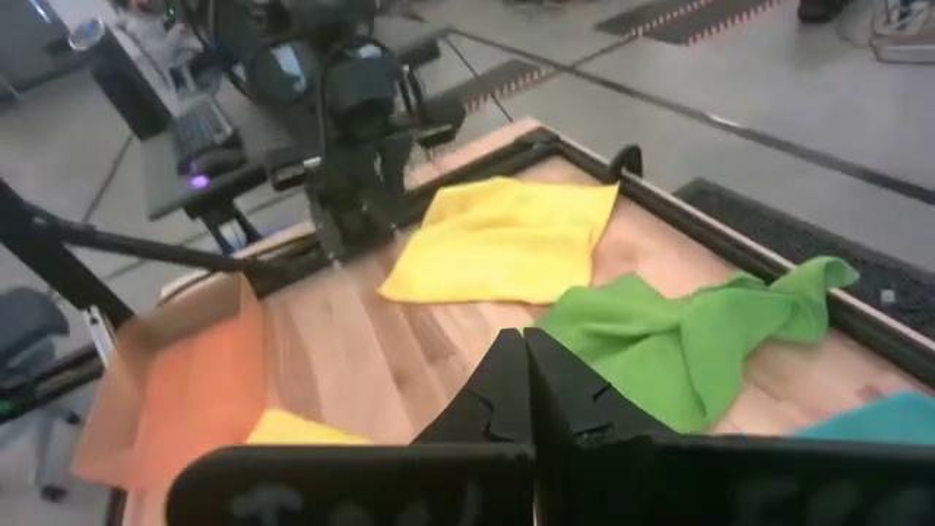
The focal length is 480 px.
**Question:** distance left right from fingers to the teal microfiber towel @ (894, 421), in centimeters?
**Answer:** Relative to the jaws, the side-to-side position of the teal microfiber towel @ (894, 421) is 32.8cm right.

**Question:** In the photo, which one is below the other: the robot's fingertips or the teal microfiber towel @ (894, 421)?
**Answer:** In the photo, the teal microfiber towel @ (894, 421) is below the robot's fingertips.

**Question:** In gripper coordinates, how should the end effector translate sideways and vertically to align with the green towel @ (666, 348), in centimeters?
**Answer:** To center the green towel @ (666, 348) on the tool axis, the gripper moves 17.9cm right and 17.8cm down.

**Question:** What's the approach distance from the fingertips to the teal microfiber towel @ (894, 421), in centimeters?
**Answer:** In the pointing direction, the distance still to close between the jaws and the teal microfiber towel @ (894, 421) is 21.3cm.

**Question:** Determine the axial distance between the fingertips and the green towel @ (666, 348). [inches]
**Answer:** In the gripper's forward direction, the gap from the tips to the green towel @ (666, 348) measures 12.0in.

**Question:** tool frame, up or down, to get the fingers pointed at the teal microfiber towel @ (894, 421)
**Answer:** To aim directly at the teal microfiber towel @ (894, 421), the end effector must shift, in its own frame, down.

